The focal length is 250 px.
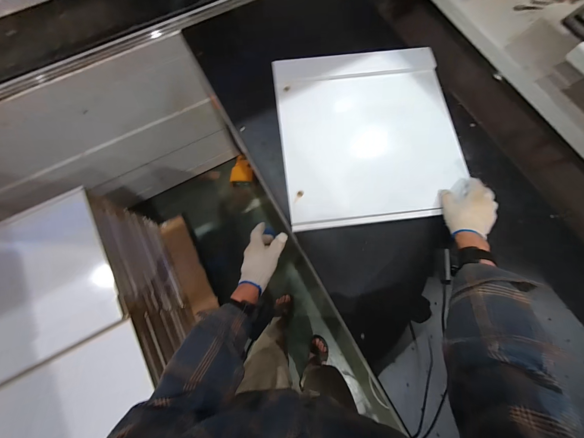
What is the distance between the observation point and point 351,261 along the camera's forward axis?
23.73 inches

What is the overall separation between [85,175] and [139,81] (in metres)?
0.581

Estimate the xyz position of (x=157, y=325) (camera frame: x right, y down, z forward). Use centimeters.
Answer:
(-50.8, 40.2, 94.1)

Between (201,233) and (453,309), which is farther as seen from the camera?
(201,233)

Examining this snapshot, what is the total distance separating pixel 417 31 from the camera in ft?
3.104

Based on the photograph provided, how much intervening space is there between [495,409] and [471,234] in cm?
33.2

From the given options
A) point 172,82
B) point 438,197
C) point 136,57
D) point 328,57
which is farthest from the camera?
point 172,82

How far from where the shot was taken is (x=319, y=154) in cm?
65.8

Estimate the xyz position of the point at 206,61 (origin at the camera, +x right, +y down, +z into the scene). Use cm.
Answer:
(-24.1, -44.6, 70.7)

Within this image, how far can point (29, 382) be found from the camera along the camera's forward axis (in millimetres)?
779

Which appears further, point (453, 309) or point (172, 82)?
point (172, 82)

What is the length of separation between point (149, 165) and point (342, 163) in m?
1.169

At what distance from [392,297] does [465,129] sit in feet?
1.605

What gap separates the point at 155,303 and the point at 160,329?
0.109 meters

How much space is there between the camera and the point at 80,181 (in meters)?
1.231

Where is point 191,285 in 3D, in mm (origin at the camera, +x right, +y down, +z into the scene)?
(-538, 354, 1337)

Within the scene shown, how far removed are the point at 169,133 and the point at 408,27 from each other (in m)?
1.129

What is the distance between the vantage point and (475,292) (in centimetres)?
41.1

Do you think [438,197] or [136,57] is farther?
[136,57]

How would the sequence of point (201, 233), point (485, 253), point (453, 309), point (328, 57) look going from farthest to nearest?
point (201, 233)
point (328, 57)
point (485, 253)
point (453, 309)

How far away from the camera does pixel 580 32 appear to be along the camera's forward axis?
445 mm

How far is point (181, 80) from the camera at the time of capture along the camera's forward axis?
3.415ft

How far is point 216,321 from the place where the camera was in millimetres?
442
